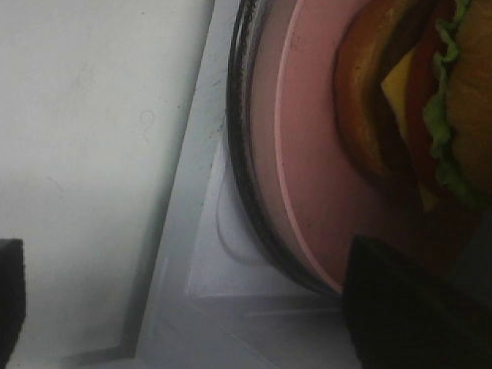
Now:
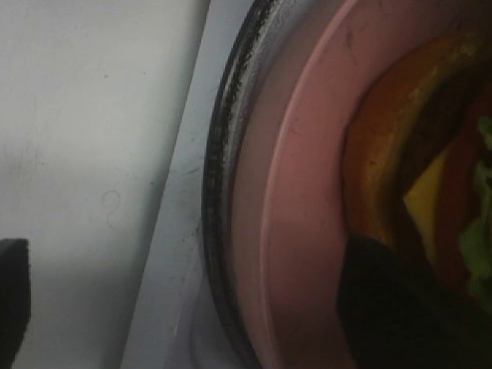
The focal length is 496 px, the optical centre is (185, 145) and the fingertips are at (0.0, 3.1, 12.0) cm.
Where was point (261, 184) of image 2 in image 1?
[272, 87]
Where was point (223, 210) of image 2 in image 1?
[242, 108]
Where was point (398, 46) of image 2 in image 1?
out of view
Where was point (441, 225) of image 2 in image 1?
[410, 105]
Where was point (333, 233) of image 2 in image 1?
[327, 135]
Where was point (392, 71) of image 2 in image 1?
[373, 1]
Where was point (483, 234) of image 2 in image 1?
[441, 107]
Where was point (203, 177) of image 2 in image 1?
[227, 82]
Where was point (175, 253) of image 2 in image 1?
[203, 149]
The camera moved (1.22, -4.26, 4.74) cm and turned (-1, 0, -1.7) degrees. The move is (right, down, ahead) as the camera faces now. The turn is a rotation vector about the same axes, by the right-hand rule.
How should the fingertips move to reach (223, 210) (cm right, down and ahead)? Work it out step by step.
Match in image 1: (242, 108)
Lens distortion: small
With the camera's turn undone = (242, 108) rotated by (1, 0, 1.7) degrees = (243, 101)
Parallax in y = 101 − 210 = -109 px
Pixels from centre = 101 − 145 = -44 px
Depth = (focal length × move down − pixels from centre × move ahead) / parallax = (496 × (-4.26) − (-44) × 4.74) / (-109) = (-2112.96 − (-208.56)) / (-109) = -1904.4 / (-109) = 17.5 cm
Right of the camera = (x − centre x) × depth / focal length = (223 − 185) × 17.5 / 496 = 1.3 cm
Down from the camera = (y − centre y) × depth / focal length = (210 − 145) × 17.5 / 496 = 2.3 cm
From the fingertips = (right, down, depth) − fingertips = (1.3, 2.3, 17.5) − (0.0, 3.1, 12.0) = (1.3, -0.8, 5.5) cm
Is that point where the fingertips would close? no
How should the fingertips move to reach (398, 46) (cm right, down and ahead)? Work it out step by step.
Match in image 1: out of view, so can't triangulate
Depth ≈ 20.1 cm
Right of the camera = (x − centre x) × depth / focal length = (398 − 185) × 20.1 / 496 = 8.6 cm
Down from the camera = (y − centre y) × depth / focal length = (46 − 145) × 20.1 / 496 = -4.0 cm
From the fingertips = (right, down, depth) − fingertips = (8.6, -4.0, 20.1) − (0.0, 3.1, 12.0) = (8.6, -7.1, 8.1) cm
Is that point where the fingertips would close? no
